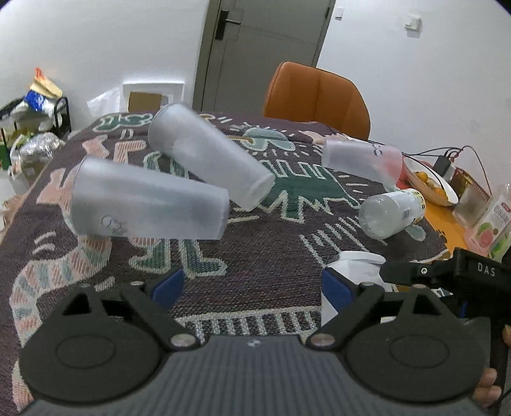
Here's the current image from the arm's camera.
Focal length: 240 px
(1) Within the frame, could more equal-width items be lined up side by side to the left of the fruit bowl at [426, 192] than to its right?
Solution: Yes.
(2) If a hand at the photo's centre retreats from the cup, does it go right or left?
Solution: Right.
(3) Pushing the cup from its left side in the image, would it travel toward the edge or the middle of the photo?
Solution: The middle.
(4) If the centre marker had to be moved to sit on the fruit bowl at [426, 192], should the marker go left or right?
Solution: Right.
